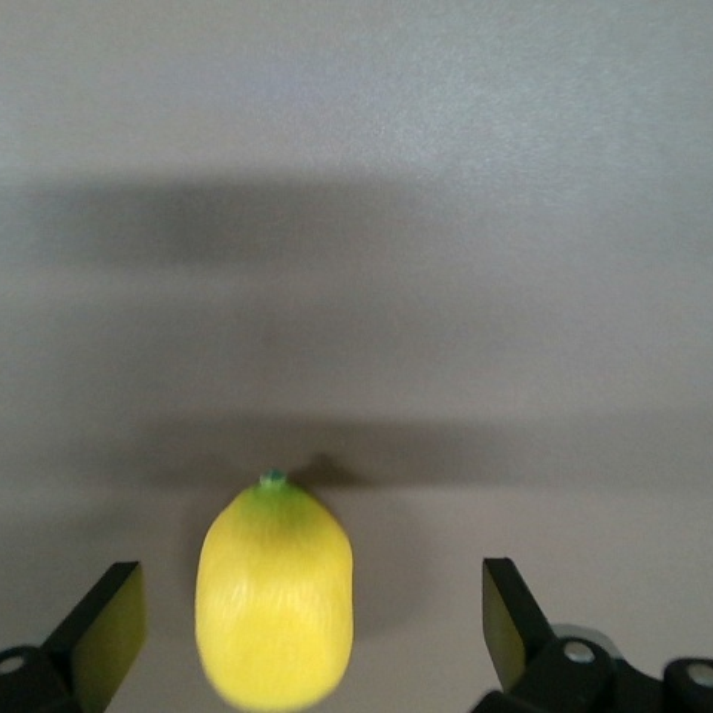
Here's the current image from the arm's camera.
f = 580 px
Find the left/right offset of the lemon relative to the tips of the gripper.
Left by 0.015 meters
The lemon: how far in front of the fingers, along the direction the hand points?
0.031 meters
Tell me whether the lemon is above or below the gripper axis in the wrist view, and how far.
Down by 0.017 meters
